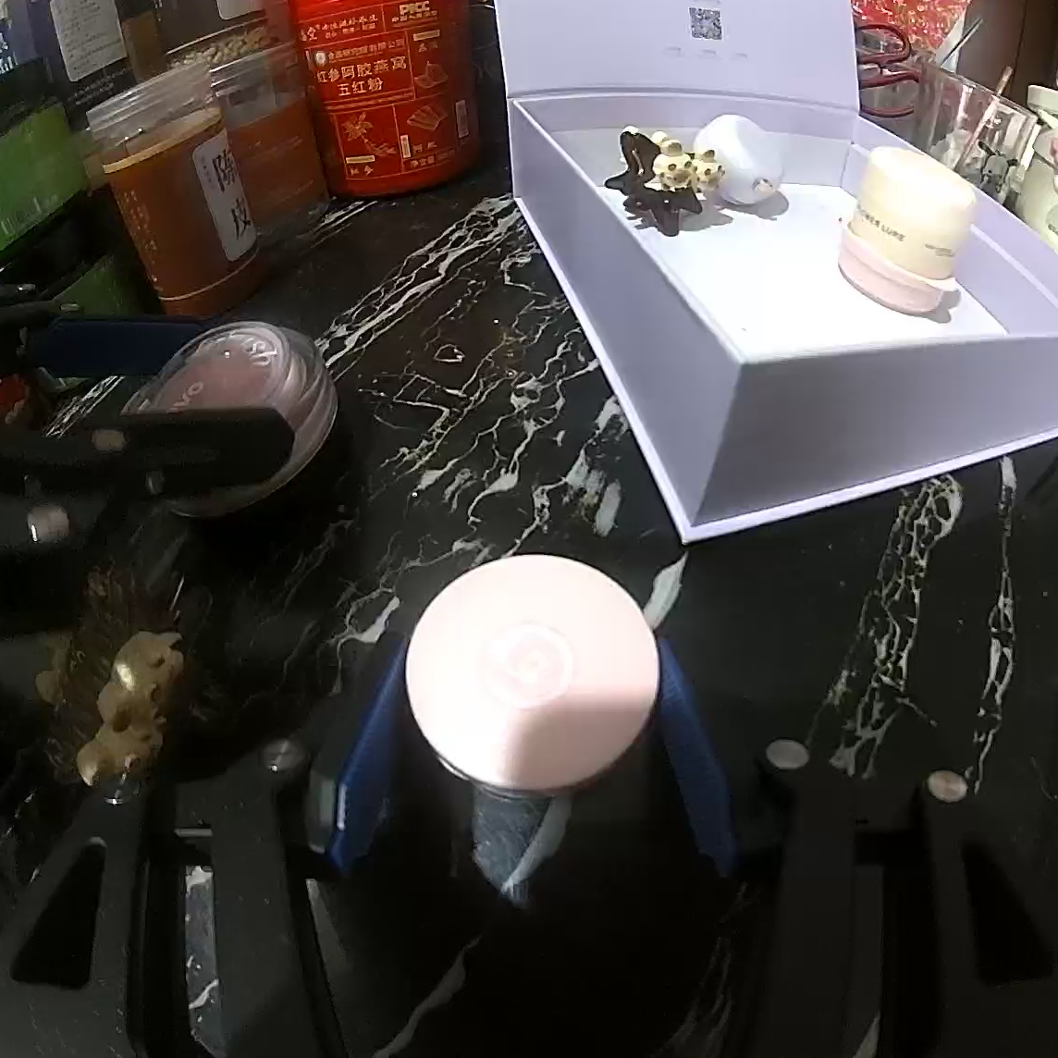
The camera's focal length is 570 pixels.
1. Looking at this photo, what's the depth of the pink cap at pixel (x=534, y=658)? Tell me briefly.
Close to 0.107 m.
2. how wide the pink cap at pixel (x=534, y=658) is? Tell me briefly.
It's about 0.049 m across.
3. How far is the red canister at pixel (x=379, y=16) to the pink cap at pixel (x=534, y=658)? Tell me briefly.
About 0.298 m.
